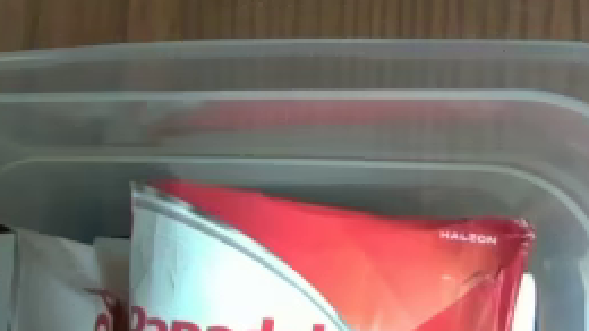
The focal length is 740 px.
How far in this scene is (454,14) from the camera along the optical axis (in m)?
0.200

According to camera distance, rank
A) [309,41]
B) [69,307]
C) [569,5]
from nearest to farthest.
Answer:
[309,41] → [69,307] → [569,5]

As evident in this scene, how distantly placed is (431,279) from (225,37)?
114 millimetres

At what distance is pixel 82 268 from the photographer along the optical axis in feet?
0.432

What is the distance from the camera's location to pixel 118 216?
5.59 inches

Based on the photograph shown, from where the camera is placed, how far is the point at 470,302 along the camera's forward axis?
120 mm

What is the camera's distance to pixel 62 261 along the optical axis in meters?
0.129

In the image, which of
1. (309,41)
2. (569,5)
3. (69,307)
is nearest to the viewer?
(309,41)

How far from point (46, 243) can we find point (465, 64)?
76 mm

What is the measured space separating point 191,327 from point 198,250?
0.013m

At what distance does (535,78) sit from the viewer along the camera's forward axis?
9.8cm

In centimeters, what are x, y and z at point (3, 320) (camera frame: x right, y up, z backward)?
(-5.0, -2.7, -12.0)

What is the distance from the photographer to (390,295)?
122 mm

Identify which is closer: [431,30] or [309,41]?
[309,41]

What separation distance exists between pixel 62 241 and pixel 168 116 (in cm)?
3.3

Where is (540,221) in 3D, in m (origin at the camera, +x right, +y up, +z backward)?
(0.041, -0.010, -0.129)

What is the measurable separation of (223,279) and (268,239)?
1.1 centimetres

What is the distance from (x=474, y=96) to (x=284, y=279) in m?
0.045

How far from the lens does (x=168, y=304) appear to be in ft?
0.413

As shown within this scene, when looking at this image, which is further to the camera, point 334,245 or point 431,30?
point 431,30

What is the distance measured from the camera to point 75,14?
0.225m

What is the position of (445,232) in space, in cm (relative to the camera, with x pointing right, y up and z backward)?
(2.5, -1.1, -12.4)

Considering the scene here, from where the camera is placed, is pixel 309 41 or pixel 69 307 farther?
pixel 69 307
